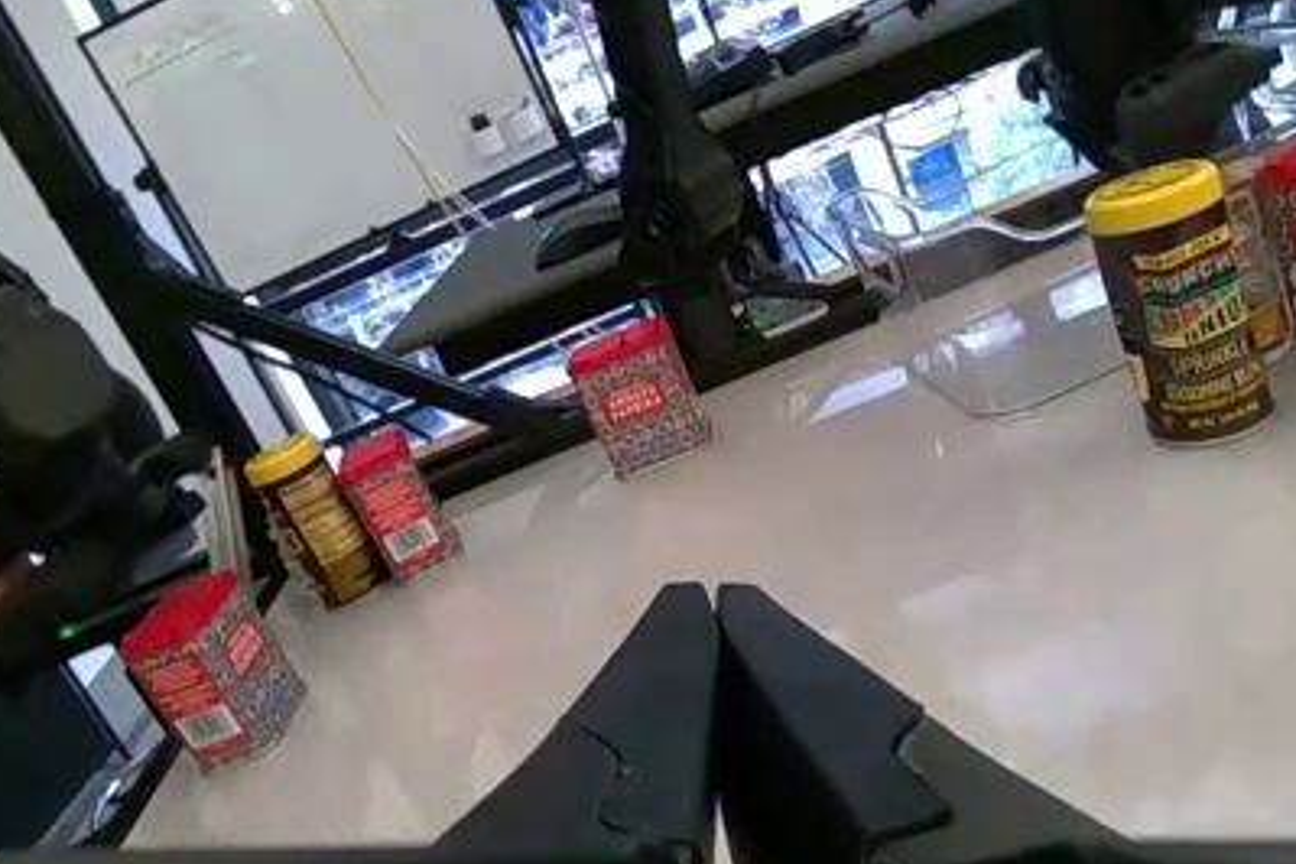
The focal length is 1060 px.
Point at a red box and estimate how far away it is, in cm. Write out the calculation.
Position in the image: (222, 686)
Opposite edges: (168, 597), (262, 752)
Size in pixels = √((262 − 168)² + (752 − 597)²) = 181 px
Real size ≈ 9.5 cm
Depth = focal length × real size / size in pixels = 1060 × 9.5 / 181 = 55.6 cm
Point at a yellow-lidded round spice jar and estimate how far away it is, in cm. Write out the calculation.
Position in the image: (1154, 212)
Opposite edges: (1145, 169), (1214, 443)
Size in pixels = √((1214 − 1145)² + (443 − 169)²) = 283 px
Real size ≈ 11.5 cm
Depth = focal length × real size / size in pixels = 1060 × 11.5 / 283 = 43.1 cm
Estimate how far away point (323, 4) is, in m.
3.246
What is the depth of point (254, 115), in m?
3.328
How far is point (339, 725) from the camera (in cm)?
53.3
